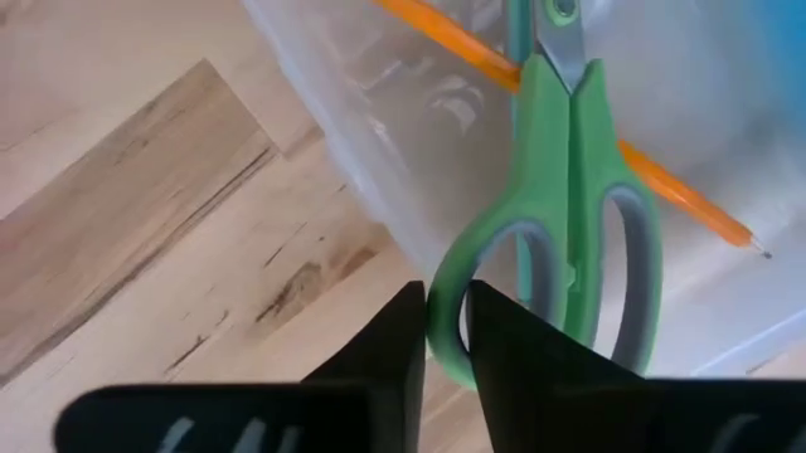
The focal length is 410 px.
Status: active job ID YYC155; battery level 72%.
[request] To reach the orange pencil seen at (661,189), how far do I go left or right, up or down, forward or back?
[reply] 0.077 m to the right, 0.018 m up, 0.041 m forward
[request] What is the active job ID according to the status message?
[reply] The active job ID is YYC155.
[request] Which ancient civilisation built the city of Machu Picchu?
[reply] Machu Picchu was built by the Inca civilisation.
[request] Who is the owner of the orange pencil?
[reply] The photo cannot tell.
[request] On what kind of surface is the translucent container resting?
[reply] A wood-grain surface.
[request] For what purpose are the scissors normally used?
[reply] They are normally used for cutting materials such as paper.
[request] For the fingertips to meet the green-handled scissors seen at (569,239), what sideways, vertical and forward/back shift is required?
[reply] 0.033 m to the right, 0.013 m up, 0.007 m forward
